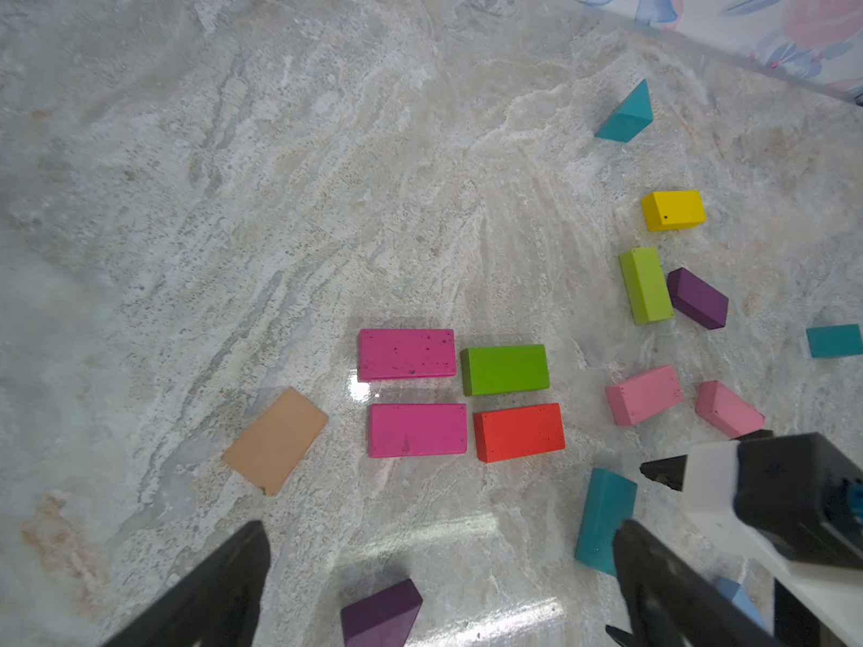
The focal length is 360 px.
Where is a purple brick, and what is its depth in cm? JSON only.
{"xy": [698, 297], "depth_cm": 32.2}
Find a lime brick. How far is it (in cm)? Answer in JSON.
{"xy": [645, 285], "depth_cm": 30.3}
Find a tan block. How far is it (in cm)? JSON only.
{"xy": [274, 440], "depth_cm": 18.3}
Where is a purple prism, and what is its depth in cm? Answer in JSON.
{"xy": [381, 612], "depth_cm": 18.8}
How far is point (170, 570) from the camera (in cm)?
18.1
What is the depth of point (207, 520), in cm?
18.9
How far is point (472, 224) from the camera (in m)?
0.275
